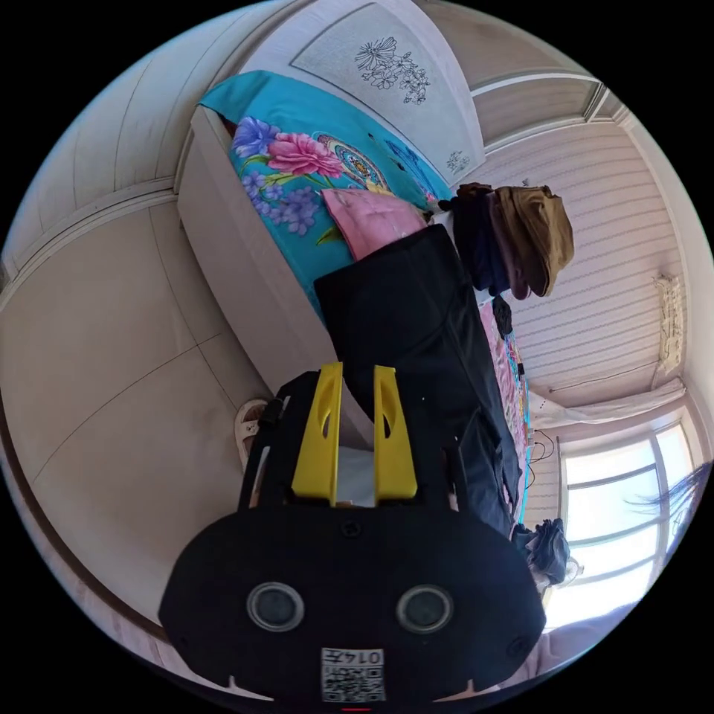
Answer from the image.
* **sensor-to-spot at pixel (406, 300) distance:** 0.29 m.
* **distance to the spot at pixel (189, 480) minus distance to the spot at pixel (439, 244):** 0.11 m.
* **the spot at pixel (355, 301) vs the spot at pixel (492, 259) farther:** The spot at pixel (492, 259).
* **the spot at pixel (185, 468) depth:** 0.46 m.
* **dist the spot at pixel (355, 301) to the spot at pixel (492, 259):** 0.39 m.
